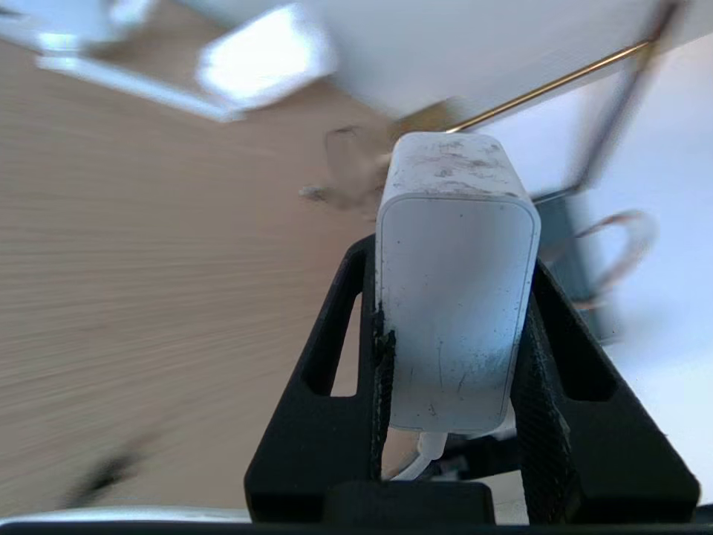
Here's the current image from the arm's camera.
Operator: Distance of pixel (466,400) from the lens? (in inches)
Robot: Estimated at 4.0 in.
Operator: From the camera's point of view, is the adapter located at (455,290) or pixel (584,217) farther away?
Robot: pixel (584,217)
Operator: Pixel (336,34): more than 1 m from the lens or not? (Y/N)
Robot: N
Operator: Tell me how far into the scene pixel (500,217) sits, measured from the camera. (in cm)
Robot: That's 8.3 cm.
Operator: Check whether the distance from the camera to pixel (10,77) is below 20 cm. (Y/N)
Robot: N
